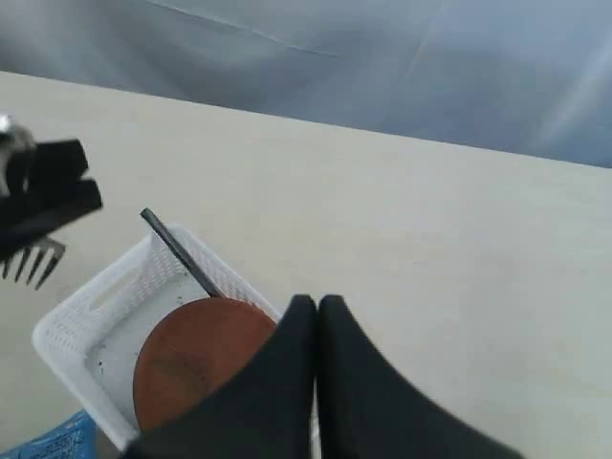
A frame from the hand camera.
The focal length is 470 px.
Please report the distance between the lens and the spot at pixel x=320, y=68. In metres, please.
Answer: 0.876 metres
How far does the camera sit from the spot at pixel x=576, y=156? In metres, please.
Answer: 0.945 metres
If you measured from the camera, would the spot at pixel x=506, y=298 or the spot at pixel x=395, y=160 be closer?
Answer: The spot at pixel x=506, y=298
